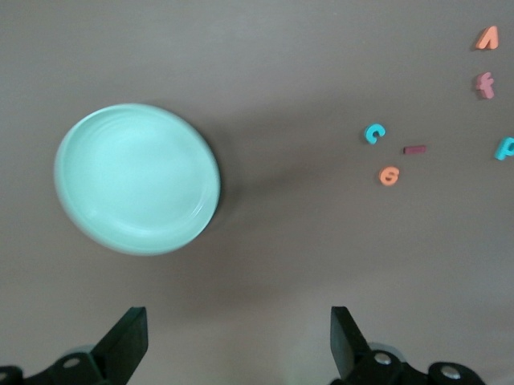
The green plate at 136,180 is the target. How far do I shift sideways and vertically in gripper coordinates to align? Left: 15.0 centimetres / up: 6.2 centimetres.
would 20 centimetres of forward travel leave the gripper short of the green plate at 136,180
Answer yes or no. Yes.
